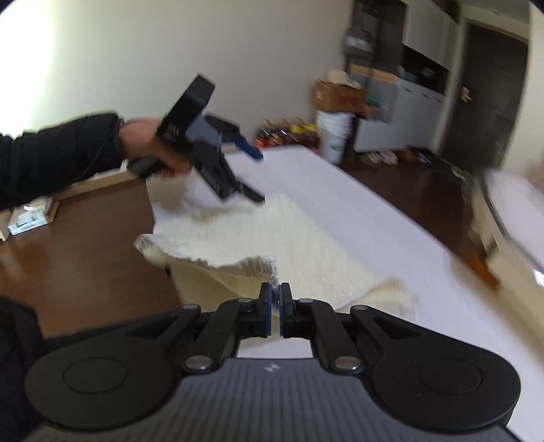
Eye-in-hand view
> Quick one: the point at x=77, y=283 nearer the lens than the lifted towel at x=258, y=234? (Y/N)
N
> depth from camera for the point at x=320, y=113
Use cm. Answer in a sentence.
In this image, the depth of the point at x=320, y=113 is roughly 194.1cm.
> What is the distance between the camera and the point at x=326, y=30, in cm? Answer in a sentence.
Measured from the camera, the point at x=326, y=30 is 160.8cm away.
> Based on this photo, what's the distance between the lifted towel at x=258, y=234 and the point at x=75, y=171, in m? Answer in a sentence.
The 3D distance between the lifted towel at x=258, y=234 and the point at x=75, y=171 comes to 0.284m.
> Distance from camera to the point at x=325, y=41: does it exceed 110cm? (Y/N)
Y
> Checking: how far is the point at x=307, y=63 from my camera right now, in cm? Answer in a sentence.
The point at x=307, y=63 sits 175.3cm from the camera.
